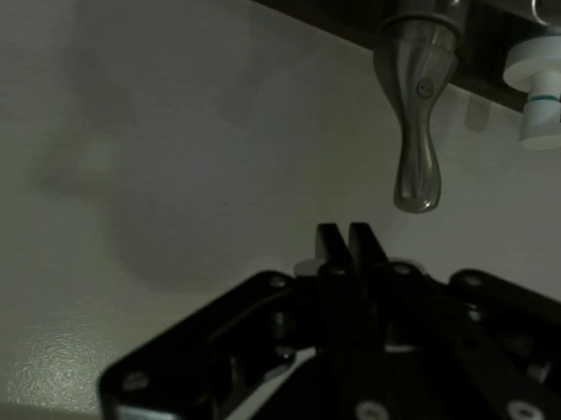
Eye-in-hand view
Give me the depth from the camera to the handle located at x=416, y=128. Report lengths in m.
0.240 m
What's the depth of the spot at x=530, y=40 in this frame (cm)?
30.8 cm
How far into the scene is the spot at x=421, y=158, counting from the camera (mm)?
231 mm
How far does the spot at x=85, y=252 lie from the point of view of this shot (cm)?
31.3 cm
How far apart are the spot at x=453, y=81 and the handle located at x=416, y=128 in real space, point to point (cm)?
18.4 cm
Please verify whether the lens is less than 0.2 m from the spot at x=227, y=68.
Nope
